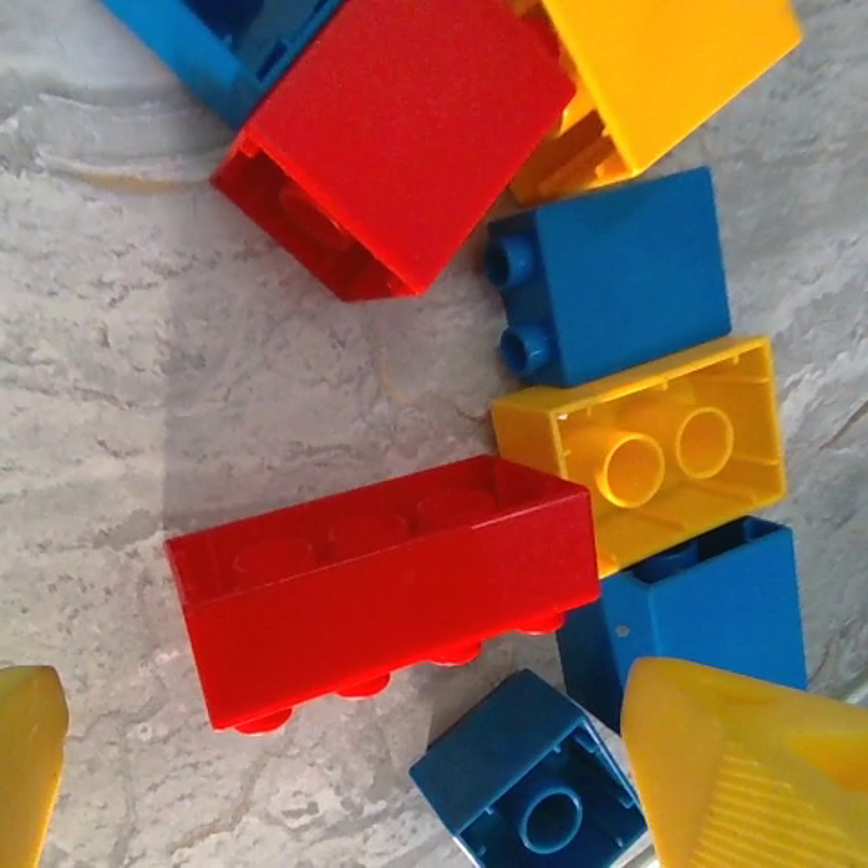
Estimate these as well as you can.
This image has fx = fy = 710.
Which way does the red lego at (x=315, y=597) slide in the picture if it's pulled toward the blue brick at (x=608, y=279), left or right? right
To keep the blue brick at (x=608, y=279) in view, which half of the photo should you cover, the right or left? left
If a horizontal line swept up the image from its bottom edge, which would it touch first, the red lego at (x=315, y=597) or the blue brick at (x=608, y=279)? the red lego
